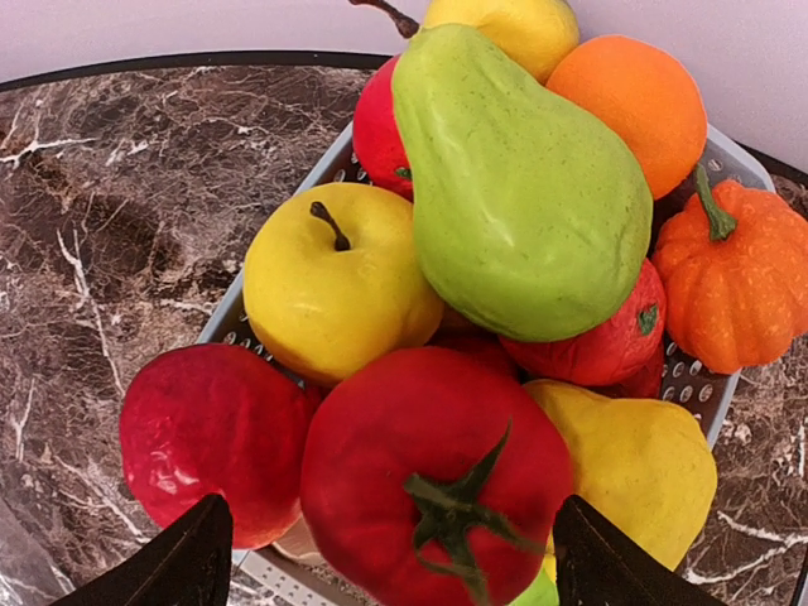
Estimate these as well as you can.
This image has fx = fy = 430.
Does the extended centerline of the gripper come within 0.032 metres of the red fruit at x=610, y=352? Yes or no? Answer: no
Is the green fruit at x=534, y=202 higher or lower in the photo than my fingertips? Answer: higher
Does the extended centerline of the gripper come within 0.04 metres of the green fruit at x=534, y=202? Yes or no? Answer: no
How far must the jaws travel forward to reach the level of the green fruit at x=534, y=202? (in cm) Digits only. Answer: 2.8
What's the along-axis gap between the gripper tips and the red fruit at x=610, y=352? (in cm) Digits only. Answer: 5.3
